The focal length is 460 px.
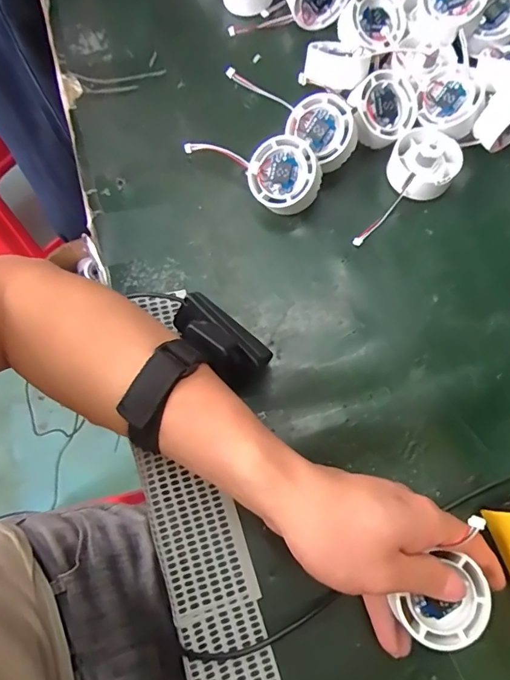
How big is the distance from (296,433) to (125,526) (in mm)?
274

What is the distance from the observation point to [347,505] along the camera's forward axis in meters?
0.236

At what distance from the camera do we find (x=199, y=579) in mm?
296

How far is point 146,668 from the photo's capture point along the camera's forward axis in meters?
0.404

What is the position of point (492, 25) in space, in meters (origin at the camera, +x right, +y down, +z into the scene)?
(0.211, -0.280, 0.413)

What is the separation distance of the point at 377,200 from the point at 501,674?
1.135 feet

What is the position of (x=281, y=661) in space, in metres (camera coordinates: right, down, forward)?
(0.016, 0.201, 0.283)

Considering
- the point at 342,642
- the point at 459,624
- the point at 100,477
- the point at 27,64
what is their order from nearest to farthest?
1. the point at 459,624
2. the point at 342,642
3. the point at 27,64
4. the point at 100,477

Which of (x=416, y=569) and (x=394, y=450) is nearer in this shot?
(x=416, y=569)

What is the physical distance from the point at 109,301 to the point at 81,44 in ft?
1.016

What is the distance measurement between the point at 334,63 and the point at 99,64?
0.221 m

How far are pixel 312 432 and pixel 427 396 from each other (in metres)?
0.087

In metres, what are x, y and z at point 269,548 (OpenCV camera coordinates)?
(0.009, 0.139, 0.303)

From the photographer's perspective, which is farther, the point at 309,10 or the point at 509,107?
the point at 309,10

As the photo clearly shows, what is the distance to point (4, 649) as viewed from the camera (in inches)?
11.43

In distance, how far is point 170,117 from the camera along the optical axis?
1.341 feet

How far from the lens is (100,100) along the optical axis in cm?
42.3

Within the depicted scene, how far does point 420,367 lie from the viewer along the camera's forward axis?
33.6cm

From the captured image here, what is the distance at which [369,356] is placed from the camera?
339 mm

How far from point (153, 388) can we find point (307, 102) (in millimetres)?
263

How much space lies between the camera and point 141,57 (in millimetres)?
427

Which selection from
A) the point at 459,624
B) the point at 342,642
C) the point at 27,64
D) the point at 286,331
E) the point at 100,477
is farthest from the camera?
the point at 100,477
